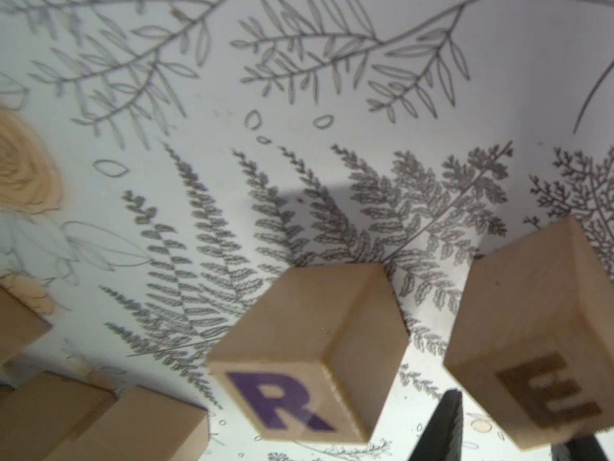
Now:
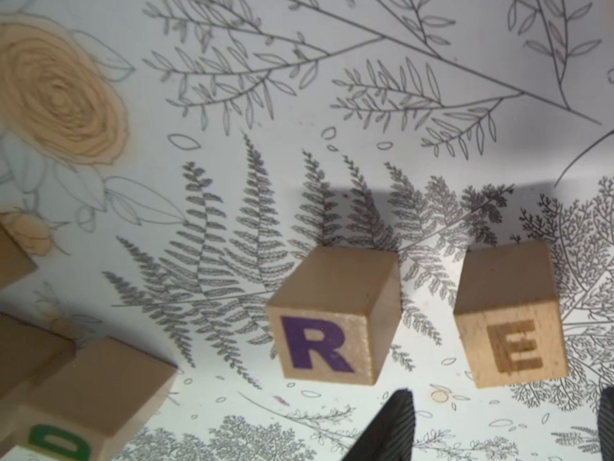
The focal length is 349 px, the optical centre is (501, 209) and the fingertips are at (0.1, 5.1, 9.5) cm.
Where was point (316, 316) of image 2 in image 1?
[264, 369]
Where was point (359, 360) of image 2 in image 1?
[336, 417]
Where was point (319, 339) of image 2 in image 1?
[279, 395]
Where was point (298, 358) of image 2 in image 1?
[267, 418]
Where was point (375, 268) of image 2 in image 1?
[343, 293]
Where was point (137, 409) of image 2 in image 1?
out of view
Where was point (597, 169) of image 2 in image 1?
out of view
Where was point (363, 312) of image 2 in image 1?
[320, 358]
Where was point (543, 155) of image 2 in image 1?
[547, 85]
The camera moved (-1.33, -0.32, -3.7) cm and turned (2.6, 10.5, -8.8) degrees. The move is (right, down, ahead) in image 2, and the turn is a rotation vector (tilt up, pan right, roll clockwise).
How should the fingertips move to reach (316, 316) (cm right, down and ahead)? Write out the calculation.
Match in image 1: (264, 369)
Lens distortion: small
Without the rotation = (264, 369) rotated by (-2.6, -10.5, 8.8) degrees = (119, 367)
Disparity in x = 119 - 316 = -197 px
Pixels from centre = 119 - 501 = -382 px
Depth = (focal length * move right - pixels from centre * move ahead) / disparity = (349 * (-1.33) - (-382) * (-3.7)) / (-197) = (-464.17 - 1413.4) / (-197) = -1877.57 / (-197) = 9.5 cm
Right of the camera ~ -5.1 cm
Down from the camera ~ 2.7 cm
Offset = (right, down, depth) - fingertips = (-5.1, 2.7, 9.5) - (0.1, 5.1, 9.5) = (-5.2, -2.4, 0.0) cm
Between the fingers? no
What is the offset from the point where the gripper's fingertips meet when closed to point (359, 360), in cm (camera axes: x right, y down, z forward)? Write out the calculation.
Match in image 1: (336, 417)
Lens distortion: small
Without the rotation = (336, 417) rotated by (-2.6, -10.5, 8.8) degrees = (205, 430)
Disparity in x = 205 - 359 = -154 px
Pixels from centre = 205 - 501 = -296 px
Depth = (focal length * move right - pixels from centre * move ahead) / disparity = (349 * (-1.33) - (-296) * (-3.7)) / (-154) = (-464.17 - 1095.2) / (-154) = -1559.37 / (-154) = 10.1 cm
Right of the camera ~ -4.1 cm
Down from the camera ~ 4.1 cm
Offset = (right, down, depth) - fingertips = (-4.1, 4.1, 10.1) - (0.1, 5.1, 9.5) = (-4.2, -1.0, 0.6) cm
Between the fingers? maybe
